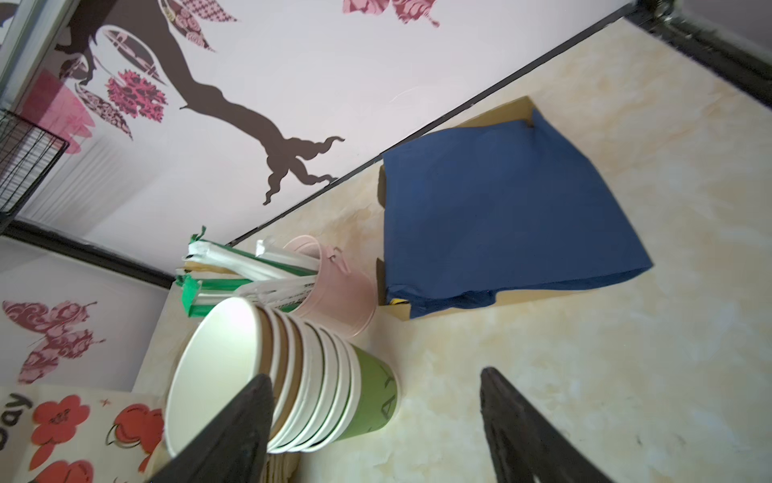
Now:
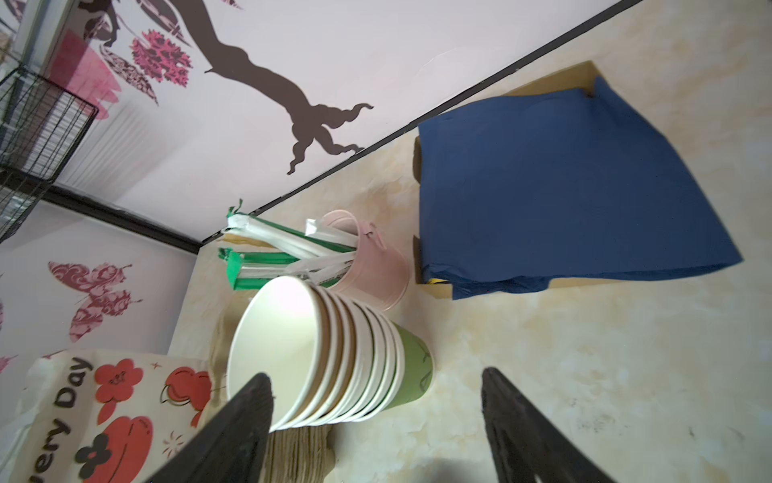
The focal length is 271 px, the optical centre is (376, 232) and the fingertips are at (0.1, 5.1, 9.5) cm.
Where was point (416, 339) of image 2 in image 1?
[379, 362]
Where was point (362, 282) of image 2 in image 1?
[325, 306]
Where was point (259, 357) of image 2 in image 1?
[206, 383]
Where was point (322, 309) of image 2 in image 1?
[266, 327]
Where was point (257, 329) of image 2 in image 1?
[205, 354]
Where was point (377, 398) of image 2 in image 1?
[328, 424]
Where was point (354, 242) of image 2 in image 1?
[316, 266]
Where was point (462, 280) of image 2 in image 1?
[419, 299]
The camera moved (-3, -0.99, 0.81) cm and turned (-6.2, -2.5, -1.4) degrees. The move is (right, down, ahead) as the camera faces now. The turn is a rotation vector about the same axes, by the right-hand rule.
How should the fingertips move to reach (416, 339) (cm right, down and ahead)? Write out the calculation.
Match in image 1: (379, 362)
Lens distortion: small
Corrected for the turn = (379, 362) rotated by (6.2, 2.5, 1.4) degrees = (388, 328)
Shift in x = 388 − 416 = -28 px
Pixels from centre = 388 − 376 = 12 px
Depth = (focal length × move right − pixels from centre × move ahead) ÷ shift = (271 × (-3) − 12 × 0.81) ÷ (-28) = (-813 − 9.72) ÷ (-28) = -822.72 ÷ (-28) = 29.4 cm
Right of the camera ≈ 4.3 cm
Down from the camera ≈ 10.8 cm
Offset = (right, down, depth) − fingertips = (4.3, 10.8, 29.4) − (0.1, 5.1, 9.5) = (4.2, 5.7, 19.9) cm
Is that point where the fingertips would close? no
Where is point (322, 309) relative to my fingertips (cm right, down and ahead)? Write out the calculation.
Match in image 1: (266, 327)
Lens distortion: small
Corrected for the turn = (266, 327) rotated by (6.2, 2.5, 1.4) degrees = (281, 291)
Shift in x = 281 − 322 = -41 px
Pixels from centre = 281 − 376 = -95 px
Depth = (focal length × move right − pixels from centre × move ahead) ÷ shift = (271 × (-3) − (-95) × 0.81) ÷ (-41) = (-813 − (-76.95)) ÷ (-41) = -736.05 ÷ (-41) = 18.0 cm
Right of the camera ≈ -3.6 cm
Down from the camera ≈ 4.7 cm
Offset = (right, down, depth) − fingertips = (-3.6, 4.7, 18.0) − (0.1, 5.1, 9.5) = (-3.7, -0.4, 8.5) cm
Is that point where the fingertips would close? no
